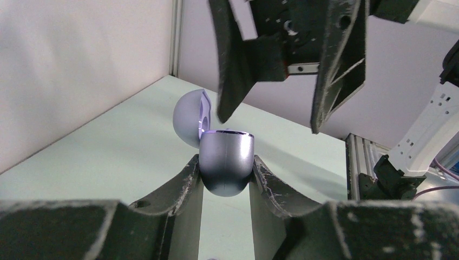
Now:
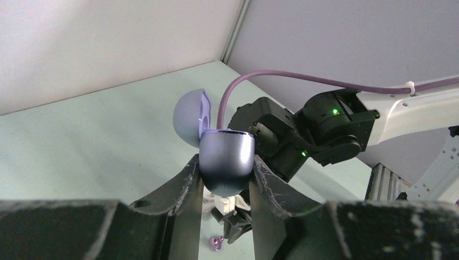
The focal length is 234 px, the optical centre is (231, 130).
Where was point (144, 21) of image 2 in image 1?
[70, 62]
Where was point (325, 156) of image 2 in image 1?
moved
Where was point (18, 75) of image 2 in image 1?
out of view
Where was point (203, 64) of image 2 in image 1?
[152, 85]
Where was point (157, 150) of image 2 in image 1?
[126, 198]
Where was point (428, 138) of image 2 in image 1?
[386, 99]
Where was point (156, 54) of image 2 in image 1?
[97, 91]
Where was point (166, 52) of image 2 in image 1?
[107, 86]
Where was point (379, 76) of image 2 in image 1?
hidden
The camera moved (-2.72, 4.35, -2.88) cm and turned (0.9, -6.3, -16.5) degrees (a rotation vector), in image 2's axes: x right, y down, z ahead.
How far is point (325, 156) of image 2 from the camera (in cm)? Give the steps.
In image 1: it moved, so can't triangulate
Depth by eye ~ 28.9 cm
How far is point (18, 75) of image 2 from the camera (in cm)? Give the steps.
In image 1: out of view, so can't triangulate
Depth by eye ~ 44.3 cm
